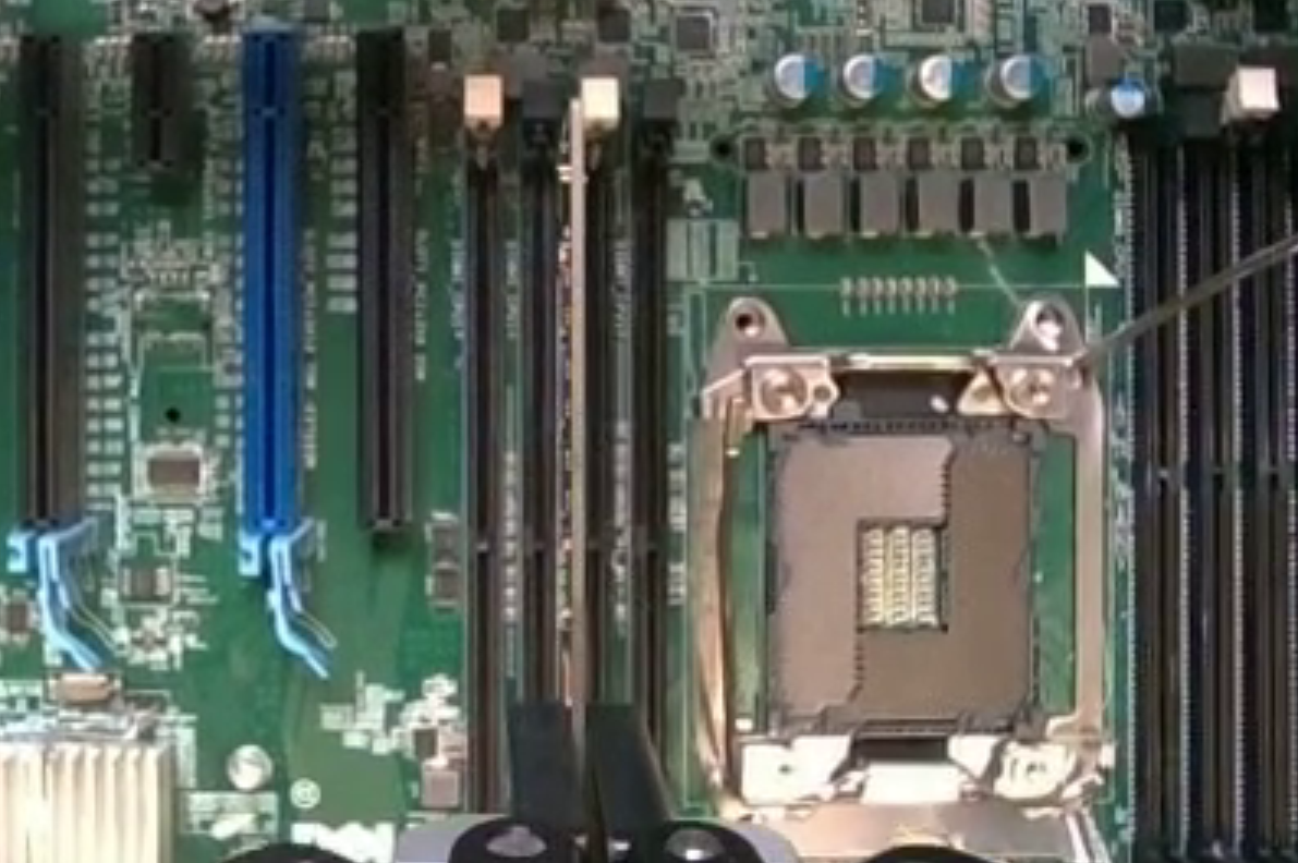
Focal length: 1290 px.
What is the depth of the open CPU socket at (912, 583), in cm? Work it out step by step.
True size ≈ 7.7 cm
Edge pixels: (690, 586), (1102, 582)
Size in pixels = sqrt((1102 - 690)^2 + (586 - 582)^2) = 412 px
Distance = focal length * true size / size in pixels = 1290 * 7.7 / 412 = 24.1 cm
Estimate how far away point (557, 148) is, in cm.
23.4
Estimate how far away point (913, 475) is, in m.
0.238
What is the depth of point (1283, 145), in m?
0.233
